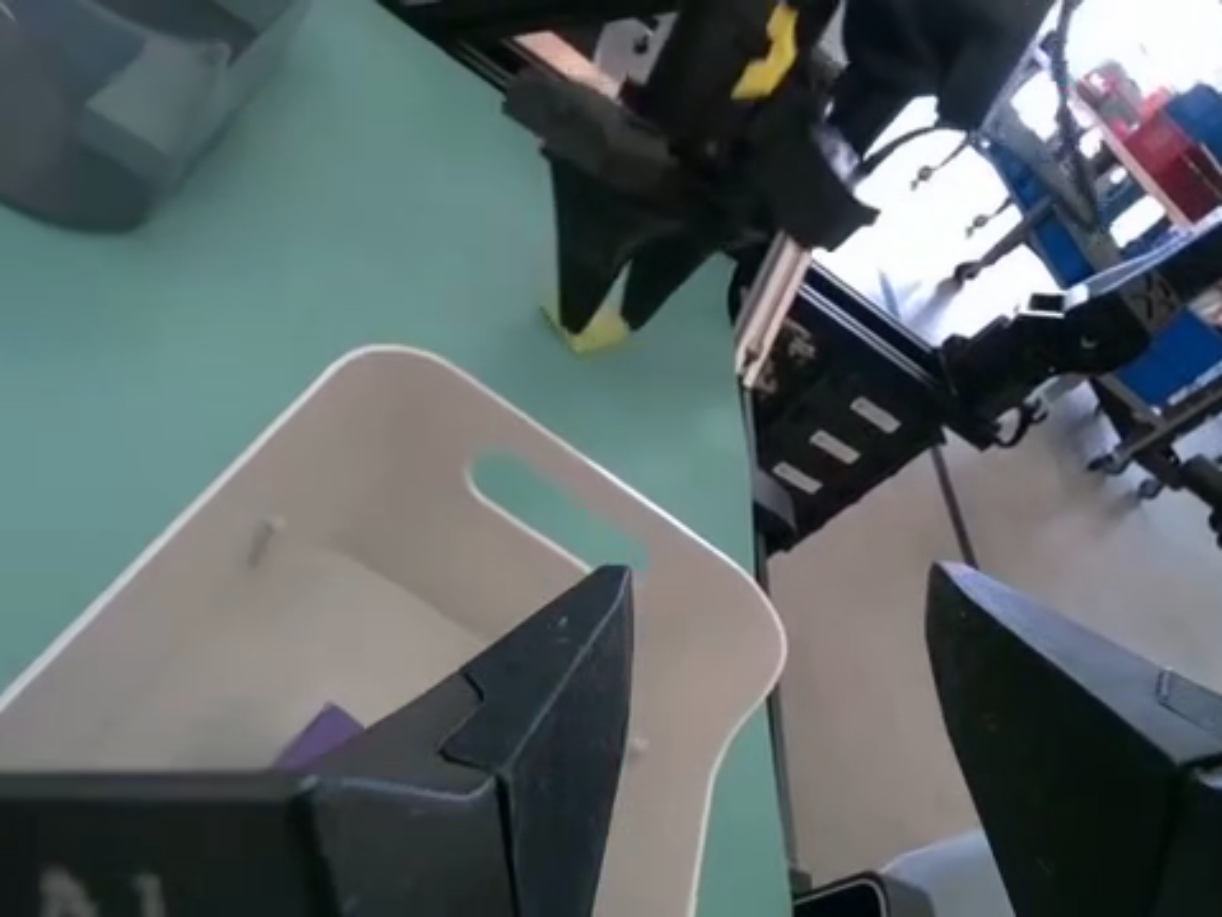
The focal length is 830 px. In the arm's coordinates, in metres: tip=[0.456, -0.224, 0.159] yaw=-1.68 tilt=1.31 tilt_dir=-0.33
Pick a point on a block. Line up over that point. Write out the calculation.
Block: at (596, 324)
Spot straight below the gripper: below the image
Error right in the image: about 0.027 m
Error up in the image: about 0.278 m
Image right, in the arm's axes = (cos(yaw), sin(yaw)) = (cos(-1.68), sin(-1.68)) = (-0.109, -0.994)
Image up, in the arm's axes = (-sin(yaw), cos(yaw)) = (0.994, -0.109)
Move = error right * image right + error up * image up = 0.027 * (-0.109, -0.994) + 0.278 * (0.994, -0.109) = (0.273, -0.057) m
Goal = tip + move = (0.456, -0.224) + (0.273, -0.057) = (0.729, -0.281) m
Distance to move = sqrt(0.273^2 + (-0.057)^2) = 0.279 m
Lined up before the move (within 0.02 m)? 0.279 >= 0.02, so no
